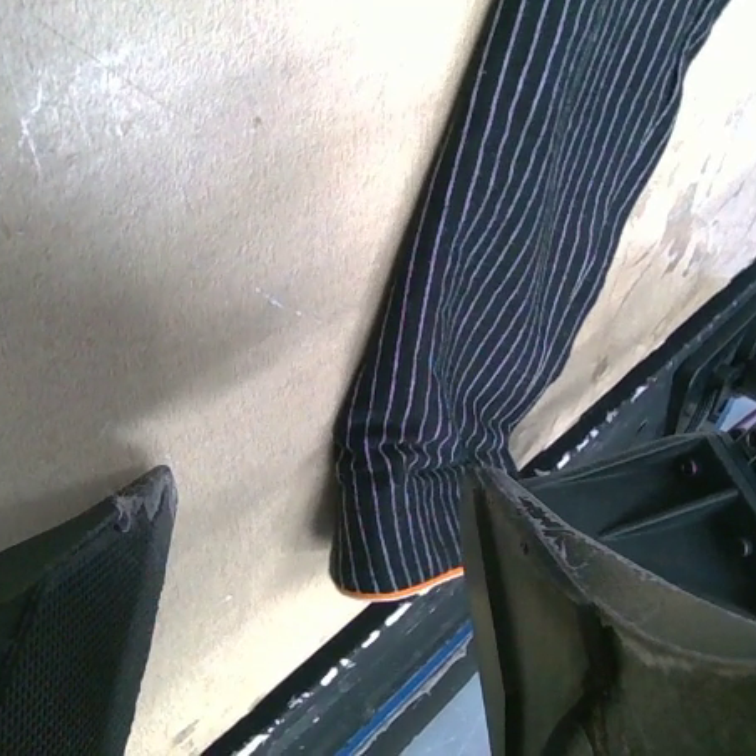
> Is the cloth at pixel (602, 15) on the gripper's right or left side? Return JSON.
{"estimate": "right"}
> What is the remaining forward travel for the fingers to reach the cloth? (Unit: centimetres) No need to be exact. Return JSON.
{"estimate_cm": 11}
